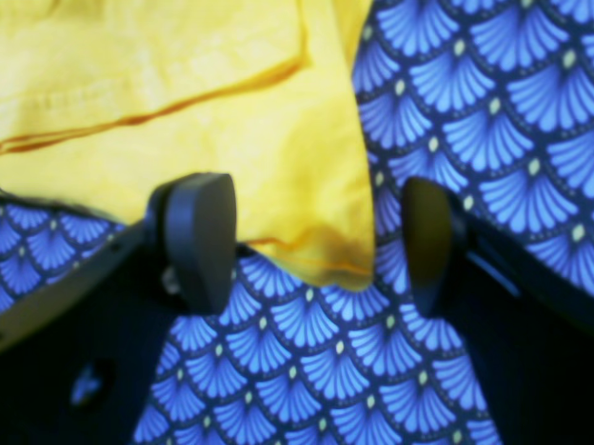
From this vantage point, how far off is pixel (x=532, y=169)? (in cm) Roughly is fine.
Depth: 13 centimeters.
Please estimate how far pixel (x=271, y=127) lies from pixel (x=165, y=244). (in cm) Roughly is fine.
Somewhere around 9 centimeters.
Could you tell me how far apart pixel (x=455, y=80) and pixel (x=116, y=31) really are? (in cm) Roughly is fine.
I'd say 16 centimeters.
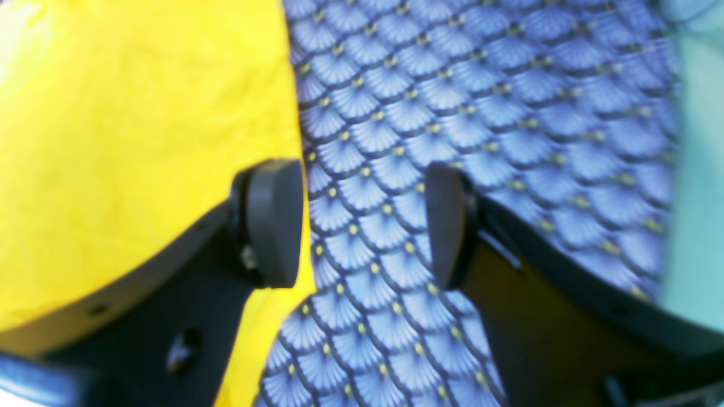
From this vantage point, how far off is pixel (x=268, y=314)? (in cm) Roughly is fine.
Depth: 21 centimeters.
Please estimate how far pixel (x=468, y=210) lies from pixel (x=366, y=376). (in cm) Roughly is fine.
Somewhere around 16 centimeters.
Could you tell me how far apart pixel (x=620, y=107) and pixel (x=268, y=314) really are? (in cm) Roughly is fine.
I'd say 27 centimeters.
